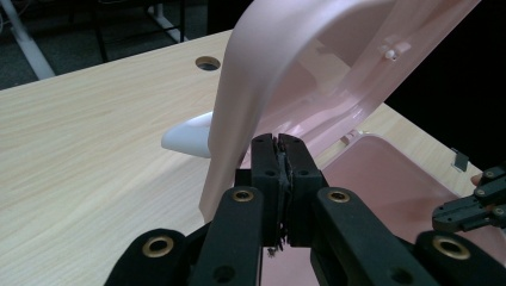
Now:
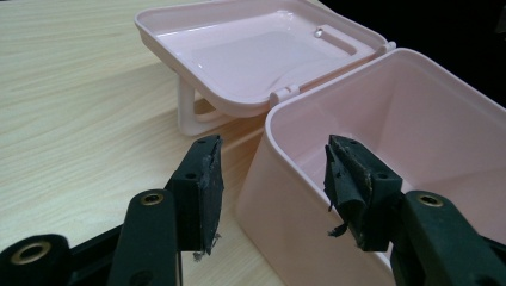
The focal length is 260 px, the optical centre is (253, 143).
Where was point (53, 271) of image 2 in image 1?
on the gripper
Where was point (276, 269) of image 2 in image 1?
out of view
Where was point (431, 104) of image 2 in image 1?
[396, 180]
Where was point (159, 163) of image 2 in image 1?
hidden
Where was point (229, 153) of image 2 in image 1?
hidden
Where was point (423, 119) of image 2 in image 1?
[391, 192]
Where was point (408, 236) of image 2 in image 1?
on the gripper
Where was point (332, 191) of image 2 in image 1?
on the gripper
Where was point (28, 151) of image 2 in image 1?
[27, 254]
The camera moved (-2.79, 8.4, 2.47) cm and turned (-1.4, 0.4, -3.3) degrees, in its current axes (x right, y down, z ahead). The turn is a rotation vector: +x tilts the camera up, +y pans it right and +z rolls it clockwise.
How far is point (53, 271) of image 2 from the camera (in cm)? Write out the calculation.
In image 1: it moves with the camera, so can't triangulate
Depth by eye ≈ 5.3 cm
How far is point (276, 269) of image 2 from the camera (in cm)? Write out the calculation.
In image 1: out of view, so can't triangulate
Depth by eye ≈ 21.5 cm
